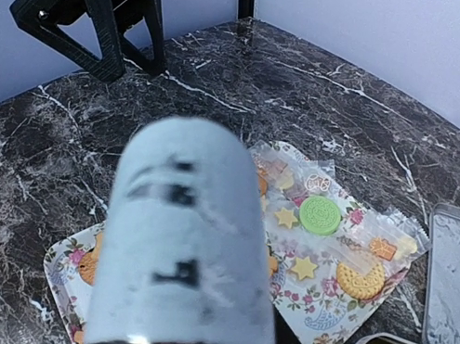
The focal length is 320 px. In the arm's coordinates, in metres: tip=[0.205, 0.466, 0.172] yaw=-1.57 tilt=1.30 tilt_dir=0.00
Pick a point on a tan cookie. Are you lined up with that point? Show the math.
Tan cookie: at (362, 287)
Where the gripper would land if lowered straight down: (191, 303)
Gap right in the picture ≈ 0.148 m
Gap up in the picture ≈ 0.053 m
Picture right, in the arm's axes = (cos(yaw), sin(yaw)) = (cos(-1.57), sin(-1.57)) = (0.001, -1.000)
Picture up, in the arm's axes = (-sin(yaw), cos(yaw)) = (1.000, 0.001)
Move = gap right * picture right + gap up * picture up = 0.148 * (0.001, -1.000) + 0.053 * (1.000, 0.001) = (0.053, -0.148) m
Goal = tip + move = (0.205, 0.466) + (0.053, -0.148) = (0.258, 0.318) m
Distance to move = sqrt(0.053^2 + (-0.148)^2) = 0.157 m
Lined up (within 0.02 m)? 0.157 >= 0.02, so no
